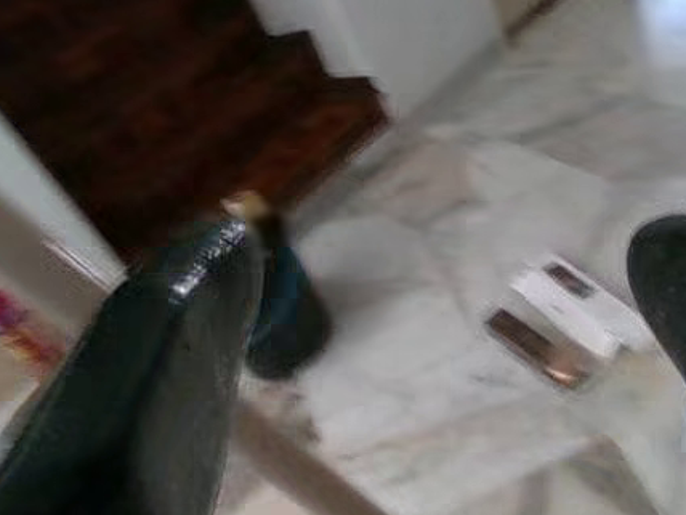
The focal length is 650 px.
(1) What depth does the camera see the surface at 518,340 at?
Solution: 1113 millimeters
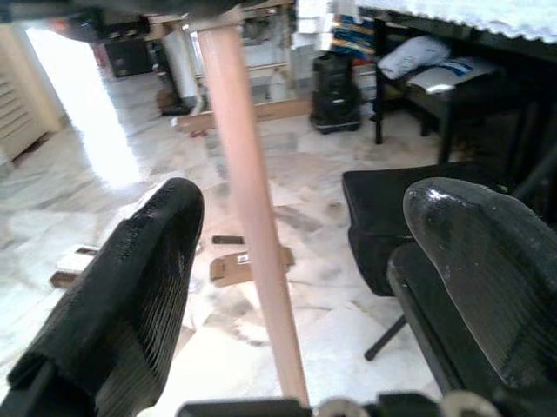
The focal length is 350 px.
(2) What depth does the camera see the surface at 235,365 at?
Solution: 969 millimeters
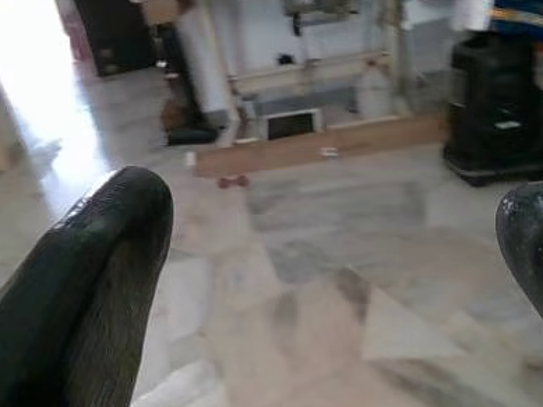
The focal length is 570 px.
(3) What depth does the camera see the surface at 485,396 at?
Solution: 1053 millimeters
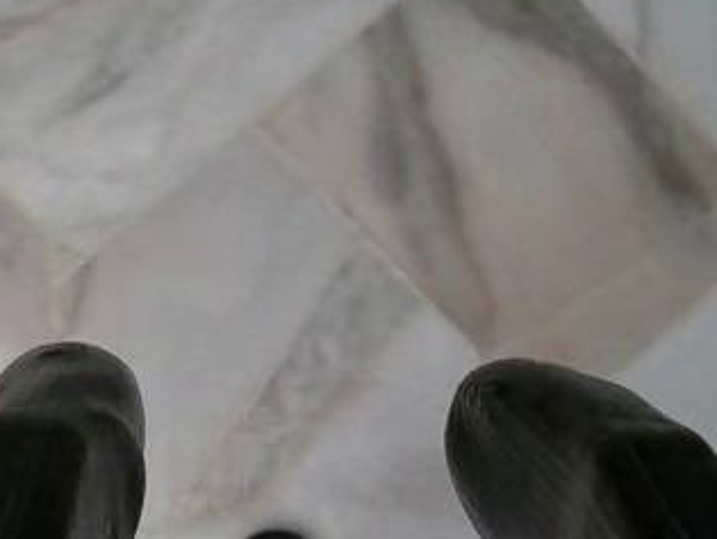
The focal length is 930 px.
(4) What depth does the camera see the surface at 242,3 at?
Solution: 719 millimeters
